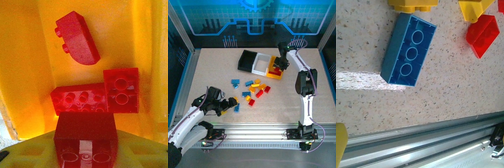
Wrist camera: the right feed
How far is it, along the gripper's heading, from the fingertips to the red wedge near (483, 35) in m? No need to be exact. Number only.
0.14
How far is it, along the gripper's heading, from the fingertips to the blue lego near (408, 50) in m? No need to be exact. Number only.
0.08
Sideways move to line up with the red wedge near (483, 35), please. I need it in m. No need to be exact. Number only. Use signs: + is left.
-0.07
